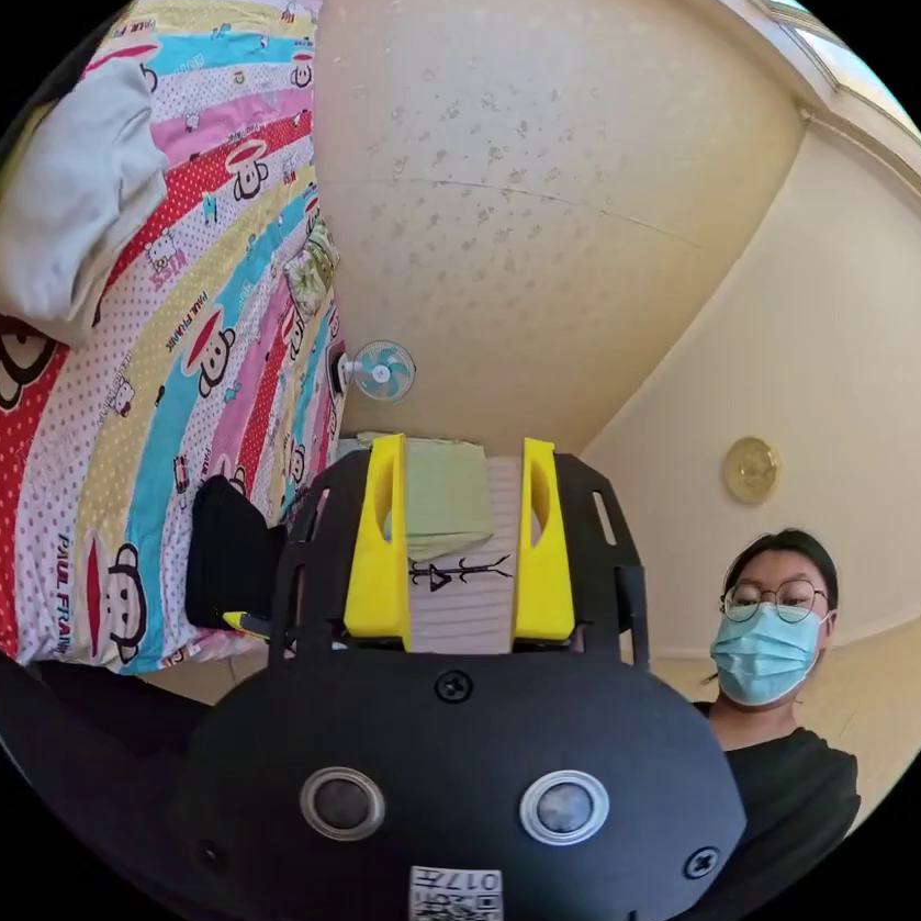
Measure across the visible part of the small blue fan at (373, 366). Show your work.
True span ≈ 36.4 cm
Opposite edges: (371, 398), (376, 342)
Span in pixels = √((376 - 371)² + (398 - 342)²) = 56 px
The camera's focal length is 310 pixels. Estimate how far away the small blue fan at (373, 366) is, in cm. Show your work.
Distance from the camera = focal length × true span / span in pixels = 310 × 36.4 / 56 = 201.5 cm
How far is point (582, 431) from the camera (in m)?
3.498
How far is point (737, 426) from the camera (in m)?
1.739
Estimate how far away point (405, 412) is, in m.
2.817
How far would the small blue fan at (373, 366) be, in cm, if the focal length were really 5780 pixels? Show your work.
Distance from the camera = focal length × true span / span in pixels = 5780 × 36.4 / 56 = 3757.0 cm
